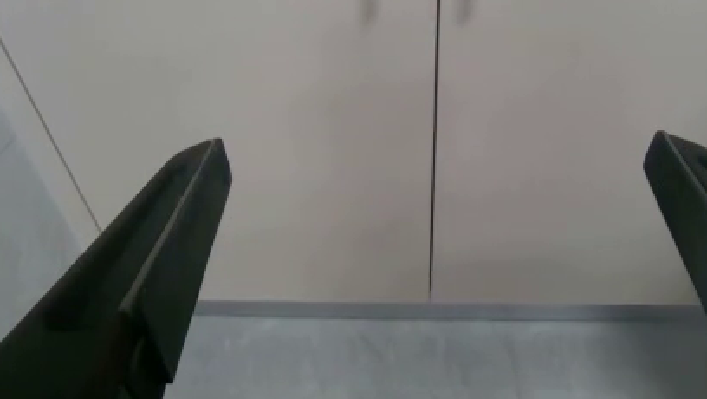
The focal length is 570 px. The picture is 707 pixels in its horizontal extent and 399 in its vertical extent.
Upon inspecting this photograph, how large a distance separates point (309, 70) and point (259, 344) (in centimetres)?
51.0

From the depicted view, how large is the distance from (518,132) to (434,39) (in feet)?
0.45

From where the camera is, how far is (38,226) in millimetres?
655

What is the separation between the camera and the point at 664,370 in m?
0.79

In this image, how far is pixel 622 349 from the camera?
0.82m

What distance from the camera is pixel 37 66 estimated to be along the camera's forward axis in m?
0.55

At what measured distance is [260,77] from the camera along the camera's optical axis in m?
0.54

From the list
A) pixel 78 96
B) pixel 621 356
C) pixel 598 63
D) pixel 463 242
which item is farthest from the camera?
pixel 621 356

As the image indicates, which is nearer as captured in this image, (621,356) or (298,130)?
(298,130)

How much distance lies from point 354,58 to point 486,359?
0.53 metres

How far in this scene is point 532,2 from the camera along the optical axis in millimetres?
460

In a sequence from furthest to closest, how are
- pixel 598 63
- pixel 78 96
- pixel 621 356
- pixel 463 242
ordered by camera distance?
pixel 621 356 → pixel 463 242 → pixel 78 96 → pixel 598 63

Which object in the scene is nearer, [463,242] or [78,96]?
[78,96]

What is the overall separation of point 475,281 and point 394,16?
387 millimetres

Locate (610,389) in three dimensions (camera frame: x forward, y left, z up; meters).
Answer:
(0.782, -0.372, -0.274)

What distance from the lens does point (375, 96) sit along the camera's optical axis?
54.2cm

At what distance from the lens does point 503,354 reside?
0.84 meters

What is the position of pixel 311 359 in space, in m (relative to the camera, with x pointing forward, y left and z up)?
(0.863, 0.062, -0.243)

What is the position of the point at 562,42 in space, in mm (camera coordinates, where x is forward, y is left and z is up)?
(483, -188, 141)

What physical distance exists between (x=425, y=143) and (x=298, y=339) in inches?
17.46

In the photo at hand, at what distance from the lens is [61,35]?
52.4cm

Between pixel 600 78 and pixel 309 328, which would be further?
pixel 309 328

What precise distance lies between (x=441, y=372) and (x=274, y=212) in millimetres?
368
